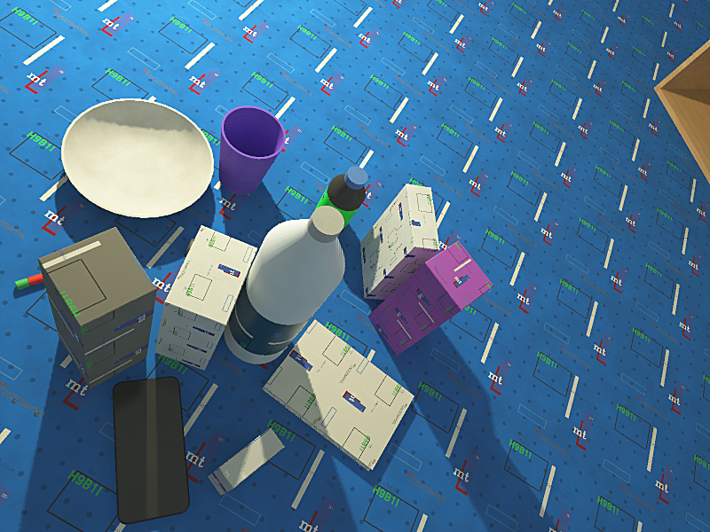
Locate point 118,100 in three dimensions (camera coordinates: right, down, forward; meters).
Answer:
(-0.330, -0.231, 0.793)

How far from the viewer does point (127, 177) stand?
794 mm

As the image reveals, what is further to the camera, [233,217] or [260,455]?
[233,217]

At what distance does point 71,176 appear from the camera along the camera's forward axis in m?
0.72

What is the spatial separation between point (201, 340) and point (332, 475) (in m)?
0.25

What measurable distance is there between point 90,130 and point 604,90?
3.621ft

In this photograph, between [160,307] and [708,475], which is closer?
[160,307]

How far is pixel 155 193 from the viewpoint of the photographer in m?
0.80

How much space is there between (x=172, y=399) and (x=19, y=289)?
225mm

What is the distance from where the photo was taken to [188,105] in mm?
886

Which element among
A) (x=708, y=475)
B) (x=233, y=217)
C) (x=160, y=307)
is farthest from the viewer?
(x=708, y=475)

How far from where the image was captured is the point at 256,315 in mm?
621

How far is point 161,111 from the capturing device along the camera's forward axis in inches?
32.27

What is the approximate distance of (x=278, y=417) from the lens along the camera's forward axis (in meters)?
0.73

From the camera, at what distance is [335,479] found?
2.370ft

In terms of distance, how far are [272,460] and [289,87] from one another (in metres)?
0.61

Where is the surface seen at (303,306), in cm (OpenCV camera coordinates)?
(-5.2, 4.1, 57.5)

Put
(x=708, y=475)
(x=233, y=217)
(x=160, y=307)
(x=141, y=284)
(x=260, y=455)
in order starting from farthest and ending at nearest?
(x=708, y=475), (x=233, y=217), (x=160, y=307), (x=260, y=455), (x=141, y=284)

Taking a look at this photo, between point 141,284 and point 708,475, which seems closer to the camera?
point 141,284

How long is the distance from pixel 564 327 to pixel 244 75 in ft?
2.25

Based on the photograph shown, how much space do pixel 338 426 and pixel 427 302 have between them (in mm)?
198

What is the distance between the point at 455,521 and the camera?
0.76 metres

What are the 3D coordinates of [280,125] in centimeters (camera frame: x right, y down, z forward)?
(-10.3, -19.5, 79.0)
